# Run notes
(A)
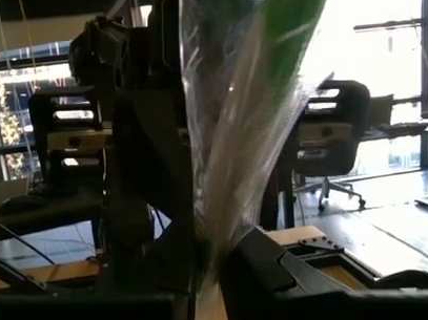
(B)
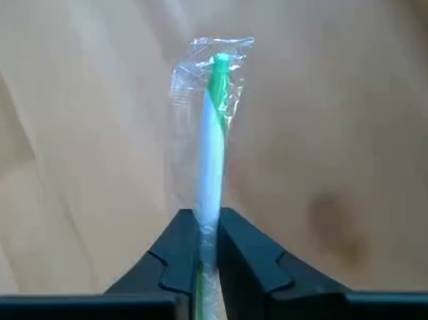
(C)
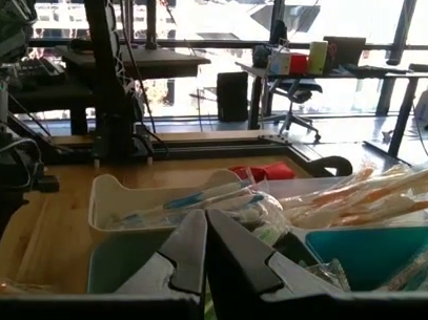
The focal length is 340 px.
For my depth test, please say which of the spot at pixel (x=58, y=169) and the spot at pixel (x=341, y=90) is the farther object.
the spot at pixel (x=341, y=90)
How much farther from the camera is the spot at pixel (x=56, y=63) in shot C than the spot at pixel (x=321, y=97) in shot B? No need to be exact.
106 centimetres
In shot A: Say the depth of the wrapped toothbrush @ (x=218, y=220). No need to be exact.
9 centimetres
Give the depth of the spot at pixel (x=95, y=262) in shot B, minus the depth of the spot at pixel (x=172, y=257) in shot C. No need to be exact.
9 centimetres
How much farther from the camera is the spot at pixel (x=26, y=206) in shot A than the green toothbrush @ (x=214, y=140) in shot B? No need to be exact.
78 centimetres
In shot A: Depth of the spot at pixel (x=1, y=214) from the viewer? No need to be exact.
84 centimetres
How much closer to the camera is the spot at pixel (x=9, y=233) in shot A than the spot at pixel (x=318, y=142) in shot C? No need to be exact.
280 centimetres
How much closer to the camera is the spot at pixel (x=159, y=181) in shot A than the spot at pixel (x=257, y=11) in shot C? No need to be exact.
331 centimetres
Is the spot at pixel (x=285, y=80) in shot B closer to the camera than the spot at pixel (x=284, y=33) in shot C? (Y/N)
Y
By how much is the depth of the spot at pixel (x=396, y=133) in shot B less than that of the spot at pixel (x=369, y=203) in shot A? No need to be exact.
307 centimetres
